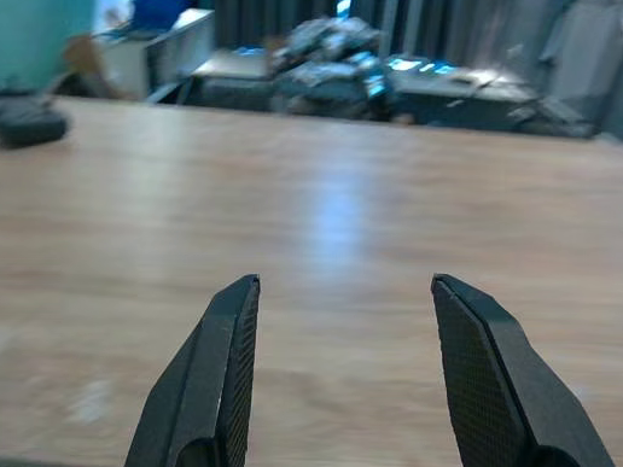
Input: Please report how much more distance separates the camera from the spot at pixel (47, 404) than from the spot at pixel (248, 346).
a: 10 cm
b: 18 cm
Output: b
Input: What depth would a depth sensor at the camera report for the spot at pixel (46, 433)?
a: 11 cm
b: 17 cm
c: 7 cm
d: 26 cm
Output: d
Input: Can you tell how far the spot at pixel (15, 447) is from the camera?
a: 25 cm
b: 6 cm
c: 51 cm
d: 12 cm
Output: a
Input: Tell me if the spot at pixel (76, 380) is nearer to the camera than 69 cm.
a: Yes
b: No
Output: a
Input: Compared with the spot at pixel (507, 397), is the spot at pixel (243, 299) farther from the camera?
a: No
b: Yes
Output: b
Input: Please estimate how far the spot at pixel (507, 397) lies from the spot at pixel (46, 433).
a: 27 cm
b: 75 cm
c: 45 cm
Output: a
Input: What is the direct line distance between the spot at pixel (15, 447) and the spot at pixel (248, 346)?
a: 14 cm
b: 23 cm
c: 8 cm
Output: b
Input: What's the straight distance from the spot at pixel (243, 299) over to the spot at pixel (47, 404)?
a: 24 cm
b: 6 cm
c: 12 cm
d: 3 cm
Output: a
